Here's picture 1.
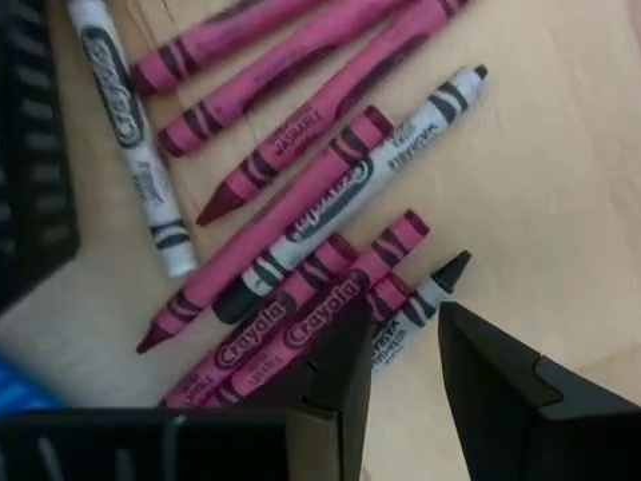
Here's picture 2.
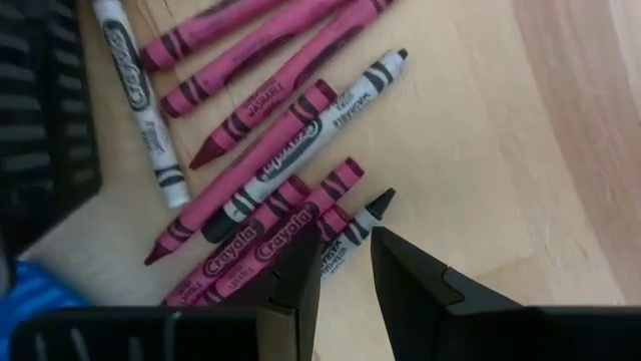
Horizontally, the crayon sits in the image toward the left.
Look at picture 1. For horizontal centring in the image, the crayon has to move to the right.
